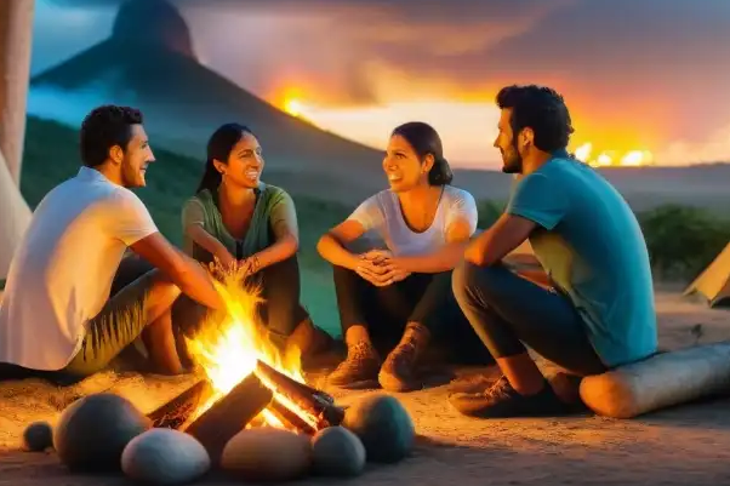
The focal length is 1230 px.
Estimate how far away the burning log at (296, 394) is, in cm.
335.5
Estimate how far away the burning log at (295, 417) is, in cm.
333.0
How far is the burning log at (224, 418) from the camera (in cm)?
323.8
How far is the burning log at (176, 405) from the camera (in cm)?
343.4
